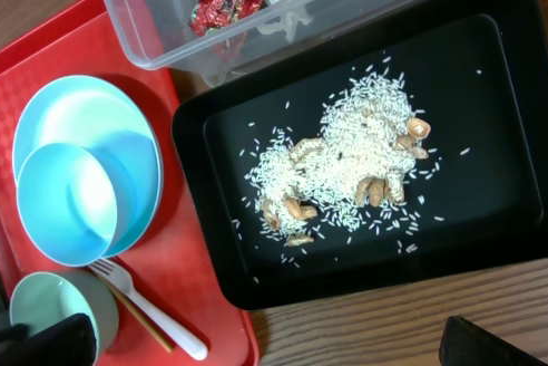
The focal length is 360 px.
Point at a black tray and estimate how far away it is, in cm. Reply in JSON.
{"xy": [465, 45], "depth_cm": 26.6}
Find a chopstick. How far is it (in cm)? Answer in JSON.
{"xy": [167, 346], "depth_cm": 37.9}
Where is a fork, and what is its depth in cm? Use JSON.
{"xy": [106, 268], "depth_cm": 39.0}
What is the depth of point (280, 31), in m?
0.251
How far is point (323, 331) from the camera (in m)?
0.336
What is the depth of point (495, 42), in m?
0.261
